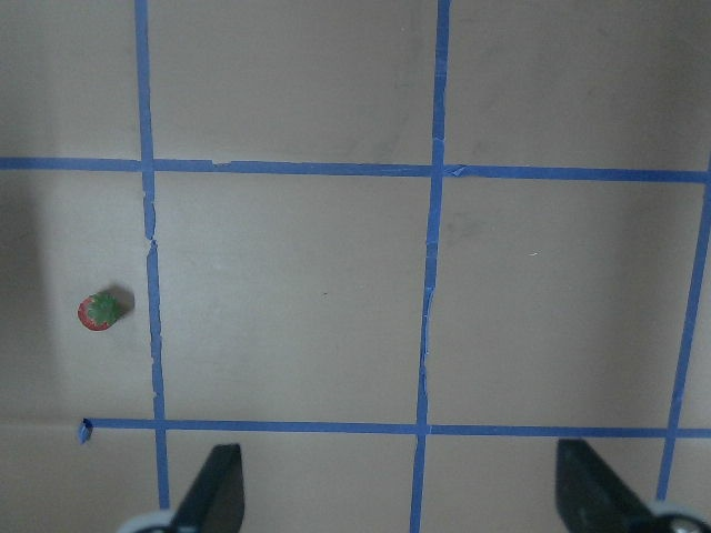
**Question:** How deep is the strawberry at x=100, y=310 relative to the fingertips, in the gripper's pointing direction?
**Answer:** About 26.8 cm

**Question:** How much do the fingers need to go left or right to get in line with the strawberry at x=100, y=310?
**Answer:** Left 22.9 cm

